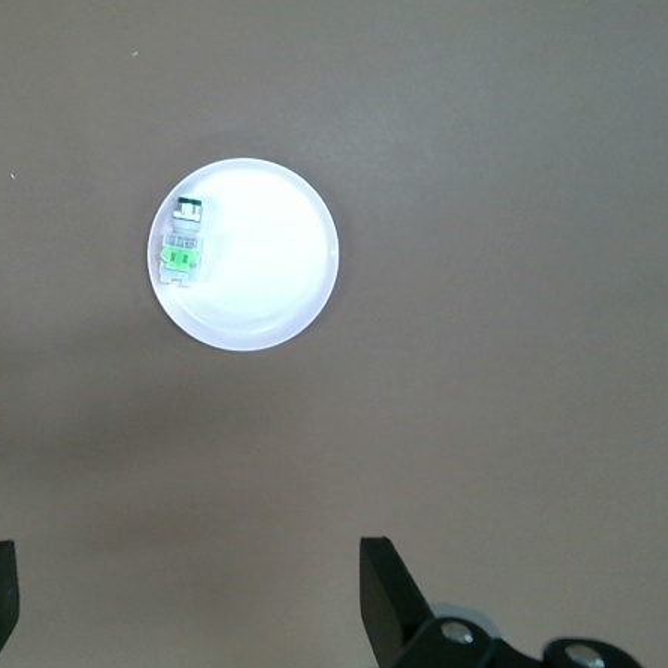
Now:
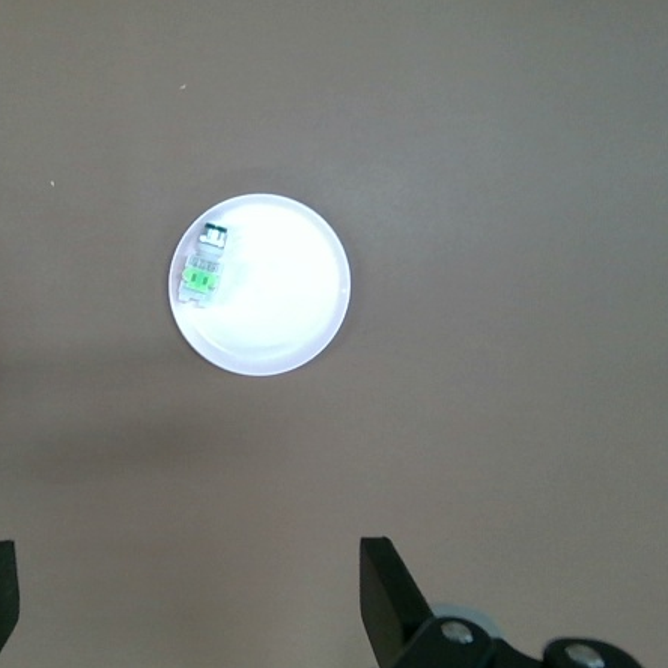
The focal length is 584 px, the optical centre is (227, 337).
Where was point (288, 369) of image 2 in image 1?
[282, 340]
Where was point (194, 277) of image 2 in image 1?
[174, 256]
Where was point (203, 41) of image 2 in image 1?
[150, 0]
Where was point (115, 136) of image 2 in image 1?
[70, 116]
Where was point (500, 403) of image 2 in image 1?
[509, 348]
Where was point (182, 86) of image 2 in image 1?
[134, 53]
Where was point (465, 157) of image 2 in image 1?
[446, 90]
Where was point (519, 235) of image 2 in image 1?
[512, 168]
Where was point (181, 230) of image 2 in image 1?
[154, 208]
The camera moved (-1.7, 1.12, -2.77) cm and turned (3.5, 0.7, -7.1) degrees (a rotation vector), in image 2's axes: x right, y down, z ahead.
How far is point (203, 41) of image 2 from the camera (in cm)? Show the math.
In image 1: (150, 0)
Lens distortion: small
With the camera's turn undone = (150, 0) rotated by (-3.5, -0.7, 7.1) degrees = (184, 38)
Parallax in x = 184 − 203 = -19 px
Pixels from centre = 184 − 227 = -43 px
Depth = (focal length × move right − pixels from centre × move ahead) ÷ parallax = (584 × (-1.7) − (-43) × (-2.77)) ÷ (-19) = (-992.8 − 119.11) ÷ (-19) = -1111.91 ÷ (-19) = 58.5 cm
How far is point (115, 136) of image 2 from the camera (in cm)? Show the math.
In image 1: (70, 116)
Lens distortion: small
With the camera's turn undone = (70, 116) rotated by (-3.5, -0.7, 7.1) degrees = (92, 138)
Parallax in x = 92 − 115 = -23 px
Pixels from centre = 92 − 227 = -135 px
Depth = (focal length × move right − pixels from centre × move ahead) ÷ parallax = (584 × (-1.7) − (-135) × (-2.77)) ÷ (-23) = (-992.8 − 373.95) ÷ (-23) = -1366.75 ÷ (-23) = 59.4 cm
